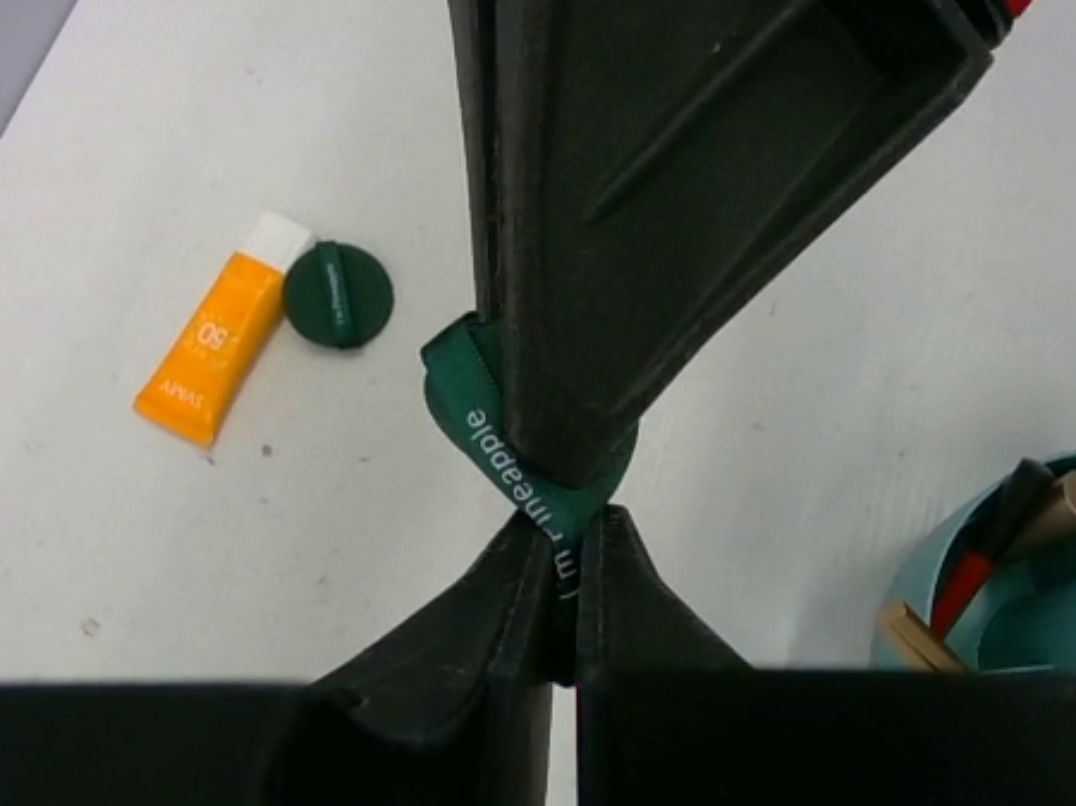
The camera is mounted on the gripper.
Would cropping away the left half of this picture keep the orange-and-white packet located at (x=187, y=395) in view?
no
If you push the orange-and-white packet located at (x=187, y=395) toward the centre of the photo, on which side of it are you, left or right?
left
